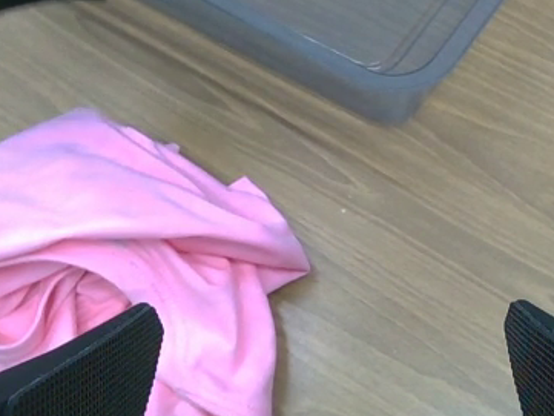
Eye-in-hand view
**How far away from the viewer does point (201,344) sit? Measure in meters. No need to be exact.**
Around 0.33m

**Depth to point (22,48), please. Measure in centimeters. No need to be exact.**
Around 49cm

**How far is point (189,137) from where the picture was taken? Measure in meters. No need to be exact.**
Around 0.44m

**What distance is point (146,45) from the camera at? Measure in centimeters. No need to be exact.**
Around 48cm

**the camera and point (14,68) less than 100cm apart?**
Yes

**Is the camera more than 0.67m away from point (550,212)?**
No

